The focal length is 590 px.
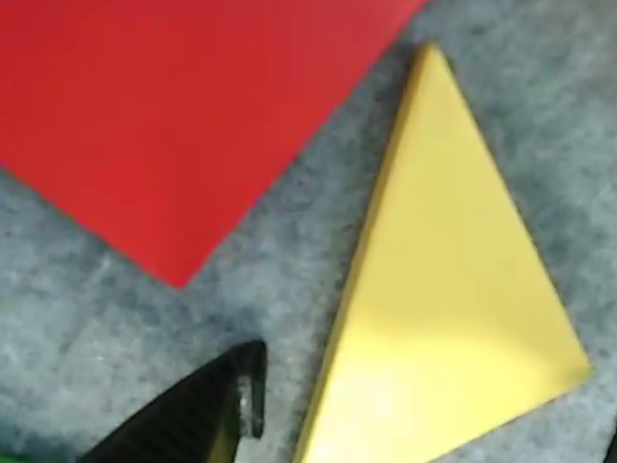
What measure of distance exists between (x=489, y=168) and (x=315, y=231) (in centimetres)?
3.2

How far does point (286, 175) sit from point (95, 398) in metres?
0.059

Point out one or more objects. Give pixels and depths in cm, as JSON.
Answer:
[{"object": "yellow triangle", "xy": [432, 314], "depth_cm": 10.7}]

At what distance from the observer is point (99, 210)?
0.098 metres

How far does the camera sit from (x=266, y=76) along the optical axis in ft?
0.303

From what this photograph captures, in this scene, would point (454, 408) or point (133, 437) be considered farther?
point (454, 408)

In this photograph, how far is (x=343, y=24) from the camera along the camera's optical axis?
9.0 centimetres

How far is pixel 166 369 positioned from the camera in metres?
0.116

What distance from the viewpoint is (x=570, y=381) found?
0.115m

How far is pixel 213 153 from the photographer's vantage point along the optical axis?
0.314ft

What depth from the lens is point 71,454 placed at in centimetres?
12.1

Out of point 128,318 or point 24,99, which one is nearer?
point 24,99

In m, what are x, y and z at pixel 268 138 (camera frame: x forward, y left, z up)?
(0.095, 0.007, 0.015)

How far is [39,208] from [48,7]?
0.034 metres

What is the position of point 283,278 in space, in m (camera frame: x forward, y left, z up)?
(0.111, 0.005, -0.009)

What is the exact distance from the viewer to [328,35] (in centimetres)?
9.1

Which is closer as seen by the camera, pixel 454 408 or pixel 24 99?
pixel 24 99

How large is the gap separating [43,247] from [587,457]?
12.1cm
